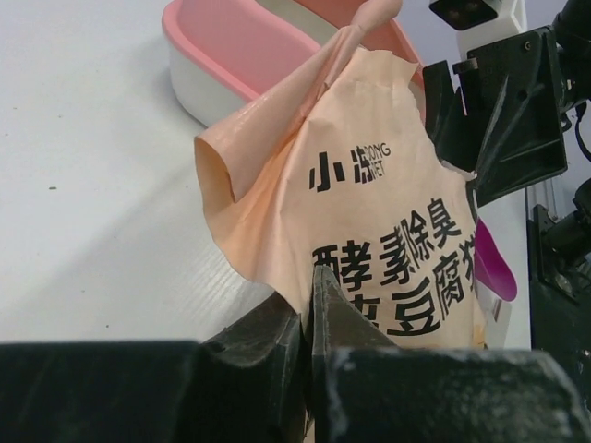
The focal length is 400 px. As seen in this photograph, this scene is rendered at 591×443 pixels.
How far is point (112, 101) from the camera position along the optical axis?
16.25 inches

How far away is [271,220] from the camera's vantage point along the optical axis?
0.12m

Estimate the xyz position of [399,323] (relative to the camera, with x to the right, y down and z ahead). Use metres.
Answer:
(0.040, 0.039, 0.150)

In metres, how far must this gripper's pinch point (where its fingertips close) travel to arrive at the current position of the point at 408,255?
0.04

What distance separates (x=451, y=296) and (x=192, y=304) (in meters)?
0.21

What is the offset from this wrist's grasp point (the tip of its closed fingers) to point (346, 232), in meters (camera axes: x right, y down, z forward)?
(0.010, -0.014, -0.008)

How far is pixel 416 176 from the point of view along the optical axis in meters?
0.17

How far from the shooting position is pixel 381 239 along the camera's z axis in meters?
0.15

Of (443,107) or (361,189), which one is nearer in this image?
(361,189)

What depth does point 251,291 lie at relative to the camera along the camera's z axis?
341 millimetres

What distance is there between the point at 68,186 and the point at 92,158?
3.8 centimetres

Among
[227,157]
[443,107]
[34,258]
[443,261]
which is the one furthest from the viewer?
[443,107]

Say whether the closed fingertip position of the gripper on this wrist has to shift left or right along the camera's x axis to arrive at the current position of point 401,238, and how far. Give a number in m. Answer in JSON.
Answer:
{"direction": "right", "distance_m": 0.033}

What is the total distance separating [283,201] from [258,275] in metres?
0.03

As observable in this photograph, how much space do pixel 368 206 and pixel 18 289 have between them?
24.7cm

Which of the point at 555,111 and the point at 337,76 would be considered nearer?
the point at 337,76

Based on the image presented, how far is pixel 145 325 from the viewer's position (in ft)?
0.95

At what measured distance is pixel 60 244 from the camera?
303 millimetres

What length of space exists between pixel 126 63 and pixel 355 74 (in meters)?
0.39

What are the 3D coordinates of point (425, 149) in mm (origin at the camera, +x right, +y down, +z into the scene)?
(58, -32, 174)

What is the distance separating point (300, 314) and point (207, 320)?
0.741ft

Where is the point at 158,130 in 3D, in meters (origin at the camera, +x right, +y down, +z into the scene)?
(-0.137, -0.091, 0.414)

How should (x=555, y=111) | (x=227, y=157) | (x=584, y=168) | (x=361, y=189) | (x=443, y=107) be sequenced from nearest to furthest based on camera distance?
1. (x=227, y=157)
2. (x=361, y=189)
3. (x=555, y=111)
4. (x=443, y=107)
5. (x=584, y=168)

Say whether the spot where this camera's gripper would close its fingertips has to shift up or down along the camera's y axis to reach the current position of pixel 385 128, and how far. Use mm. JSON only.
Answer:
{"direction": "up", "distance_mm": 55}

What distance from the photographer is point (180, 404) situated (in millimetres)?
33

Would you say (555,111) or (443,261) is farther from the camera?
(555,111)

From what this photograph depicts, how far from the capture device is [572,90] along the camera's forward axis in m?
0.31
